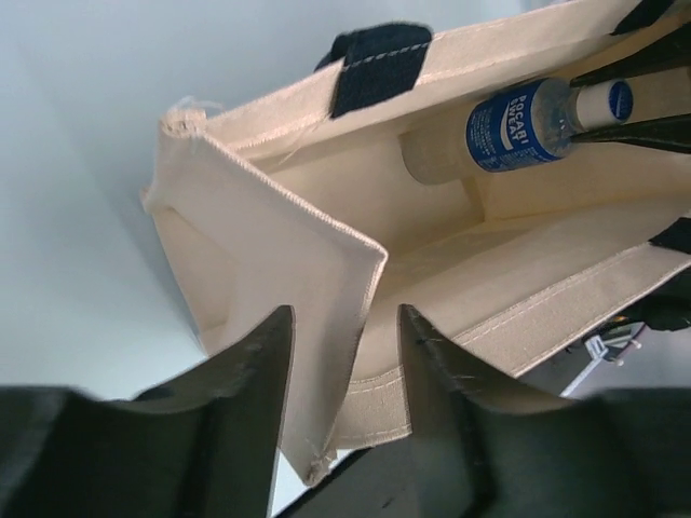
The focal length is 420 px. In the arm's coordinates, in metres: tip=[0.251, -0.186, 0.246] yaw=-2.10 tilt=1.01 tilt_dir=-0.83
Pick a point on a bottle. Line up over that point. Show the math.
Bottle: pixel (524, 126)
Spot straight below the gripper: (344, 312)
Gap right in the image ≈ 0.187 m
Gap up in the image ≈ 0.128 m
Image right, in the arm's axes = (cos(yaw), sin(yaw)) = (cos(-2.10), sin(-2.10)) = (-0.505, -0.863)
Image up, in the arm's axes = (-sin(yaw), cos(yaw)) = (0.863, -0.505)
Move = gap right × image right + gap up × image up = 0.187 × (-0.505, -0.863) + 0.128 × (0.863, -0.505) = (0.016, -0.226) m
Goal = tip + move = (0.251, -0.186) + (0.016, -0.226) = (0.267, -0.412) m
Length of the move = √(0.016² + (-0.226)²) = 0.227 m
Already lined up (within 0.02 m)? 0.227 ≥ 0.02, so no
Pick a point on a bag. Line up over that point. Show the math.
Bag: pixel (282, 202)
Spot straight below the gripper: (344, 312)
Gap right in the image ≈ -0.025 m
Gap up in the image ≈ 0.036 m
Image right, in the arm's axes = (cos(yaw), sin(yaw)) = (cos(-2.10), sin(-2.10)) = (-0.505, -0.863)
Image up, in the arm's axes = (-sin(yaw), cos(yaw)) = (0.863, -0.505)
Move = gap right × image right + gap up × image up = -0.025 × (-0.505, -0.863) + 0.036 × (0.863, -0.505) = (0.044, 0.003) m
Goal = tip + move = (0.251, -0.186) + (0.044, 0.003) = (0.295, -0.183) m
Length of the move = √(0.044² + 0.003²) = 0.044 m
Already lined up (within 0.02 m)? 0.044 ≥ 0.02, so no
